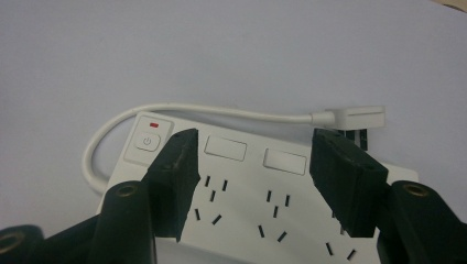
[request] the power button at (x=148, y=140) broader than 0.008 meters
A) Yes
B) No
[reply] A) Yes
